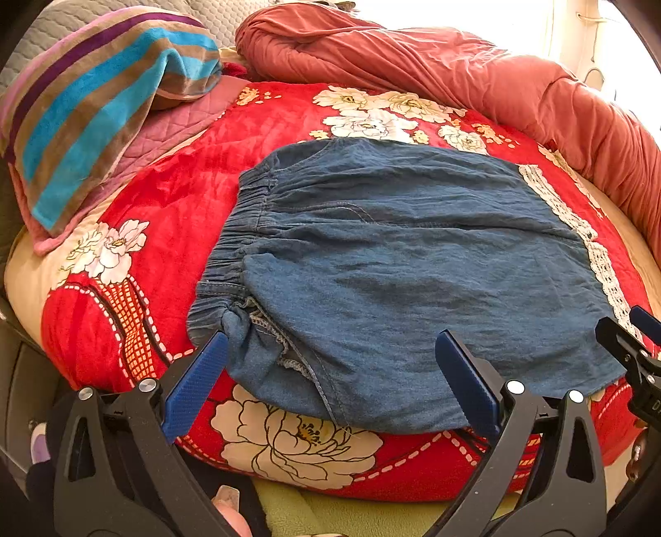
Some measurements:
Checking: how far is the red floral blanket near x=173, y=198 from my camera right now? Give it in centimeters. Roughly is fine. 27cm
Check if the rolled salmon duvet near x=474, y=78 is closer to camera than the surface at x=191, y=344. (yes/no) no
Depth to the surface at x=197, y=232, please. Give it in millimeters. 218mm
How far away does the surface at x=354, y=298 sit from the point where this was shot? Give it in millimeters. 166mm
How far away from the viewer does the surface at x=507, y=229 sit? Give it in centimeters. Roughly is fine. 23cm
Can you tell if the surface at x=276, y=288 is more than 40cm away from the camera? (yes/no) no
